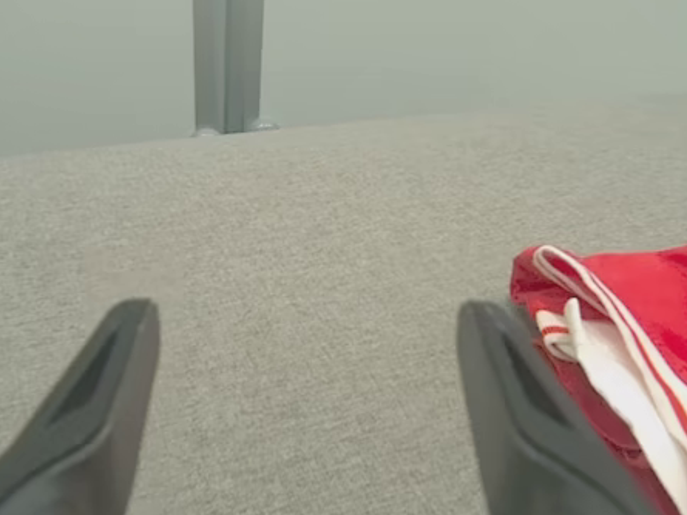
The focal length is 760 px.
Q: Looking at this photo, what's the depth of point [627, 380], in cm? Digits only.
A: 24.7
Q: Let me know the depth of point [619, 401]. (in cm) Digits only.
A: 23.7
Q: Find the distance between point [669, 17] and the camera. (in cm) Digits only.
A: 100.4
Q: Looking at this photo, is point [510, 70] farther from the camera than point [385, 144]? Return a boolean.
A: True
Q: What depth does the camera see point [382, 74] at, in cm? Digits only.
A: 85.7
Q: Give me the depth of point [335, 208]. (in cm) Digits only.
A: 36.9
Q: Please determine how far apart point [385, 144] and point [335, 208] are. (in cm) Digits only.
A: 10.6
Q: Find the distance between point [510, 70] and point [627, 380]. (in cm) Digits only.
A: 74.3
